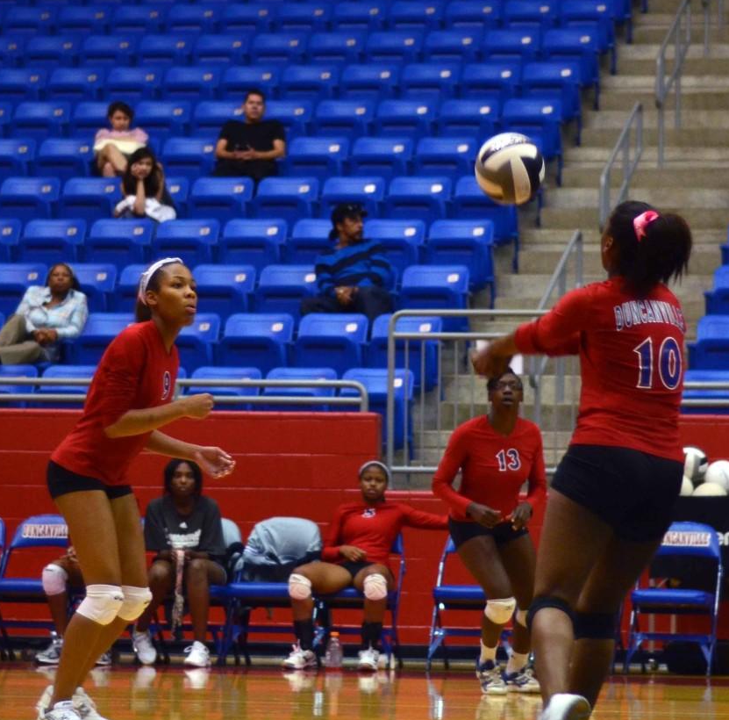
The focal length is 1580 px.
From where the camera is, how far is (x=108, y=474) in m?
6.67

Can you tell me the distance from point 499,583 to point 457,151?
22.6 ft

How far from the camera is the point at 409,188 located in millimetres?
14680

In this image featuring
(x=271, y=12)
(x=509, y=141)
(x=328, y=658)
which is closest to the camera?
(x=509, y=141)

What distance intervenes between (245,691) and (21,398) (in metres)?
3.83

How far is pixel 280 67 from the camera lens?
17.7 metres

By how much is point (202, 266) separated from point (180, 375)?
152 centimetres

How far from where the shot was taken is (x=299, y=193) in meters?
14.9

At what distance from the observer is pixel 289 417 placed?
11.8m

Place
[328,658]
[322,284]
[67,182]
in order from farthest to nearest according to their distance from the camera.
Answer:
[67,182] → [322,284] → [328,658]

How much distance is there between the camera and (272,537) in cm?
1146

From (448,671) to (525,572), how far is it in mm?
1838

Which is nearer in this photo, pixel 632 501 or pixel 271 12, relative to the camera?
pixel 632 501

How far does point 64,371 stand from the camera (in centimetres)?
1265

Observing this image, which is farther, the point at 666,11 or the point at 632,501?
the point at 666,11

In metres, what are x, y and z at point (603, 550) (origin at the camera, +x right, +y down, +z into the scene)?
(0.81, 0.65, 5.35)

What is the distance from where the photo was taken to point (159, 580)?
432 inches

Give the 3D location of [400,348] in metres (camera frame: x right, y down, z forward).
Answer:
(0.28, -0.09, 12.12)

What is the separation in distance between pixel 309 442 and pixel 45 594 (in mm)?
2195

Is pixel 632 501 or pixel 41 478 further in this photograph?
pixel 41 478

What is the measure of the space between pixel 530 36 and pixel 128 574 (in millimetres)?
11773

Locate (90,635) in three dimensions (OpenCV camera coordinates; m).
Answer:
(-1.14, 1.14, 6.59)

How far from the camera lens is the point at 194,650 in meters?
10.7
